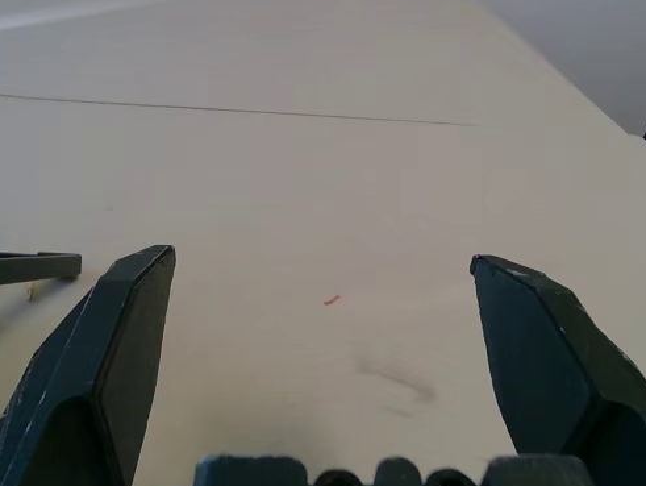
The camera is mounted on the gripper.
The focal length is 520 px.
the spot at pixel 50,281 vs the spot at pixel 215,385, which is further away The spot at pixel 50,281.
the spot at pixel 317,181 vs the spot at pixel 432,277, which is further away The spot at pixel 317,181.
the spot at pixel 425,410 vs the spot at pixel 446,65, which is further away The spot at pixel 446,65.
Find the distance between the spot at pixel 383,353 and the camera. Roughly 20.3 cm.
How far off is the spot at pixel 383,353 from the spot at pixel 432,277? Roughly 5.2 cm.
The spot at pixel 50,281 is how far from the spot at pixel 215,385? Roughly 9.3 cm.
